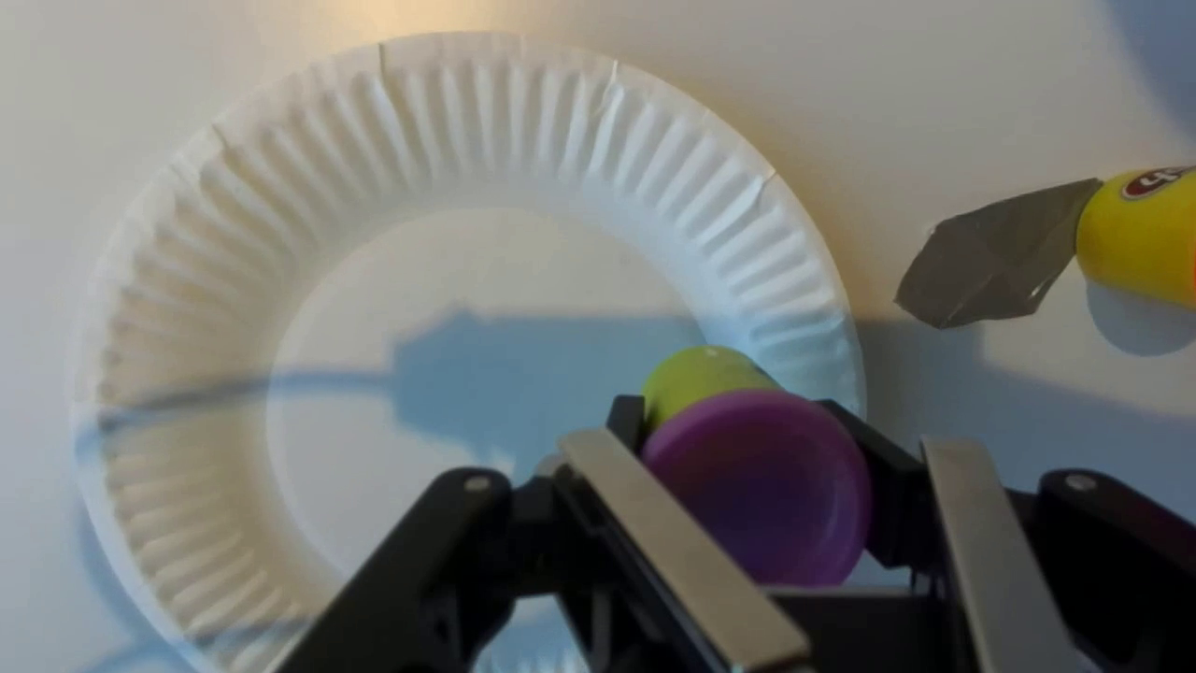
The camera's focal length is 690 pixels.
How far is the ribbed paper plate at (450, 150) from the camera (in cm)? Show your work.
True size ≈ 20.4 cm
Edges: (78, 461), (763, 160)
Size in the image = √((763 - 78)² + (461 - 160)²) = 748 px
Distance from the camera = focal length × true size / size in the image = 690 × 20.4 / 748 = 18.8 cm
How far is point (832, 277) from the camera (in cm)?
20.1
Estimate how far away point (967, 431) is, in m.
0.233
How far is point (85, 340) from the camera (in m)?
0.179
